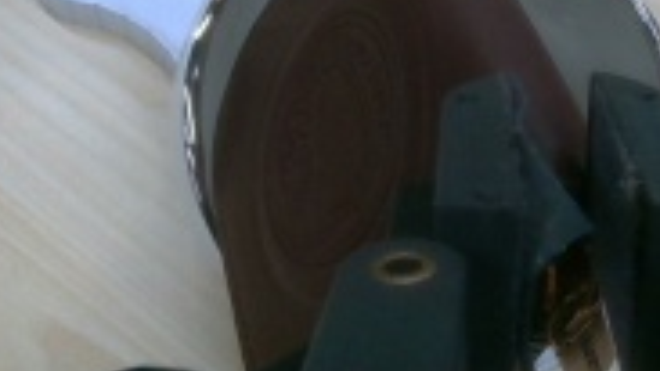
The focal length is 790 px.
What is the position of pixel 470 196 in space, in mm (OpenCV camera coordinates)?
(14, 1, 79)

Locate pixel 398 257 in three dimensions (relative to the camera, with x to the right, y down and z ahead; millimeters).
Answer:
(7, 7, 74)

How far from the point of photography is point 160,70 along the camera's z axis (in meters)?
0.296

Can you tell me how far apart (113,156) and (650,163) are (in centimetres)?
23.0

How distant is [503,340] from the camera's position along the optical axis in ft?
0.259

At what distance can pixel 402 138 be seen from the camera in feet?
0.427

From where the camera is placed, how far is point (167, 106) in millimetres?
290

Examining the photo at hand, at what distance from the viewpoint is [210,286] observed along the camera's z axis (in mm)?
270

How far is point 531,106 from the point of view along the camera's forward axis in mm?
120

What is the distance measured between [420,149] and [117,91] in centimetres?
19.0

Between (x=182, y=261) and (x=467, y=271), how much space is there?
210 millimetres

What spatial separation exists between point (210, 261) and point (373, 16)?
145 mm

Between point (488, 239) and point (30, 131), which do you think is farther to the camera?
point (30, 131)

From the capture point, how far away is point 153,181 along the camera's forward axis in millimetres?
281

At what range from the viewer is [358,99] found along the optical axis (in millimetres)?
145

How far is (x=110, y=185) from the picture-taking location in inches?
11.02

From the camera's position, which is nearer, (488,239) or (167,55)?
(488,239)

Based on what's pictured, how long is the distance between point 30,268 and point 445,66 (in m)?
0.184

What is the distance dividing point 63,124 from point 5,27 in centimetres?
4.5

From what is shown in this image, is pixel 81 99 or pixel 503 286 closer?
pixel 503 286

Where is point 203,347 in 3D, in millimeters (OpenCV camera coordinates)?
(-37, 50, 263)
